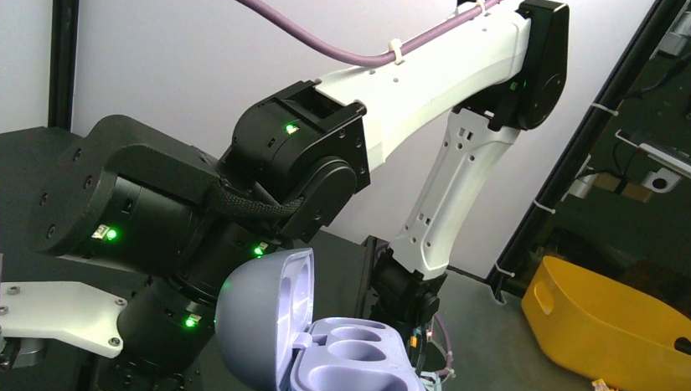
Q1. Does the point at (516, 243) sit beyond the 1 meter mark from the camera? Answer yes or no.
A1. No

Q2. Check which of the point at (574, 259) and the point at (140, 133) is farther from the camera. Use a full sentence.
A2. Looking at the point at (574, 259) and the point at (140, 133), the one further back is the point at (574, 259).

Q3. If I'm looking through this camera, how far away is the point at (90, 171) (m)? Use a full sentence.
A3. The camera's distance to the point at (90, 171) comes out to 0.158 meters.

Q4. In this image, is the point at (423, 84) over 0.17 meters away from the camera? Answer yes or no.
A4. Yes

